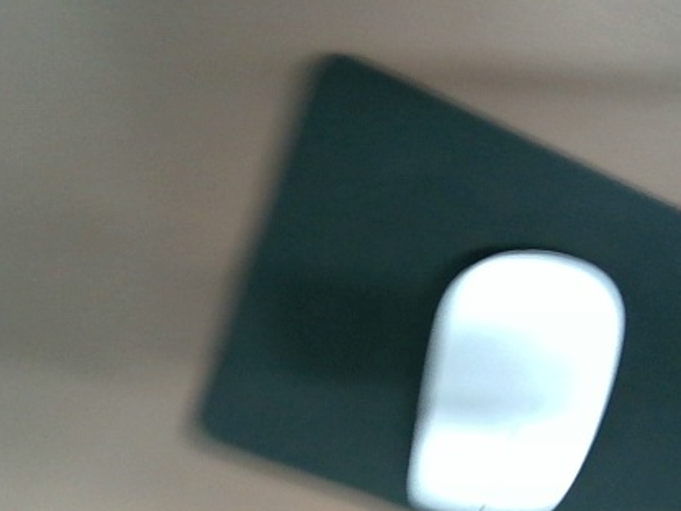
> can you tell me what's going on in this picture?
it's a blurry view of a white computer mouse resting on a dark mouse pad. the pad sits at an angle on a plain beige-brown surface, and both run past the edge of the frame.
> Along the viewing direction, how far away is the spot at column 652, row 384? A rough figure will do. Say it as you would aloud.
Twenty-two centimetres.
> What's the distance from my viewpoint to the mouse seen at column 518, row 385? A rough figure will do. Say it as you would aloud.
Twenty-one centimetres.
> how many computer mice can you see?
just one
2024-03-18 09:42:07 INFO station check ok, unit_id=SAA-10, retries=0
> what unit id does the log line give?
the unit id is SAA-10.
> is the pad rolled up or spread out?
it's spread out flat.
